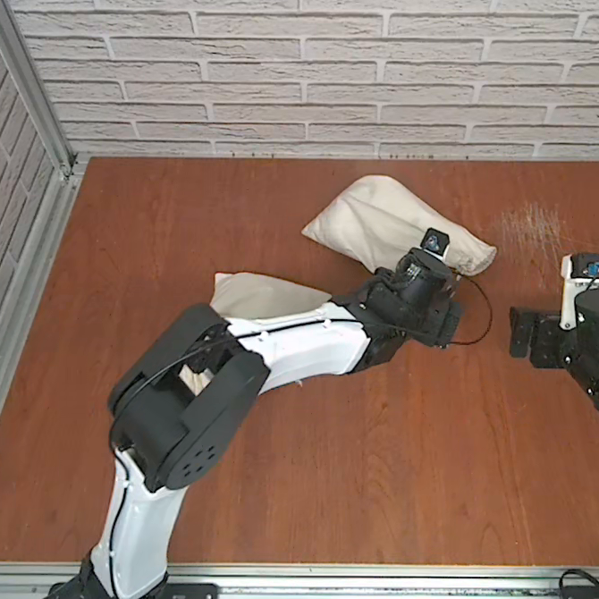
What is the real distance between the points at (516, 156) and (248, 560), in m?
0.848
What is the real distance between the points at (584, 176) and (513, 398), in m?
0.496
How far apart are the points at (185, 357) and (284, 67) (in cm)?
68.9
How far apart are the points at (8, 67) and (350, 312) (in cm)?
75.4
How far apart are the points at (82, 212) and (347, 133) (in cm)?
50.1
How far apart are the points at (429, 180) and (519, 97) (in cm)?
21.7
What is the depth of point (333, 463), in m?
0.876
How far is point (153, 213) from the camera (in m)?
1.155
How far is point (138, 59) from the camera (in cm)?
109.5
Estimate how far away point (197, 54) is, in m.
1.091
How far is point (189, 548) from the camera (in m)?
0.810
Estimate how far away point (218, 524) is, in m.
0.828
